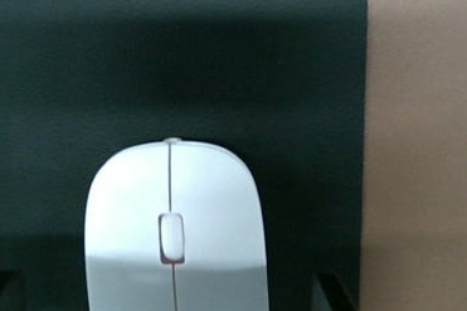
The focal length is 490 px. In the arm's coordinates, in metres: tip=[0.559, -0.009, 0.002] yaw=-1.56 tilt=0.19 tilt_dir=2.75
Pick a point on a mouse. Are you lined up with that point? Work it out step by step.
Mouse: pixel (175, 277)
Where the gripper would land: (169, 284)
Offset right in the image ≈ 0.002 m
Offset up in the image ≈ 0.004 m
Image right, in the arm's axes = (cos(yaw), sin(yaw)) = (cos(-1.56), sin(-1.56)) = (0.011, -1.000)
Image up, in the arm's axes = (-sin(yaw), cos(yaw)) = (1.000, 0.011)
Move = offset right * image right + offset up * image up = 0.002 * (0.011, -1.000) + 0.004 * (1.000, 0.011) = (0.004, -0.002) m
Target = tip + move = (0.559, -0.009) + (0.004, -0.002) = (0.563, -0.011) m
Length of the move = sqrt(0.004^2 + (-0.002)^2) = 0.004 m
Lined up (within 0.02 m)? 0.004 < 0.02, so yes
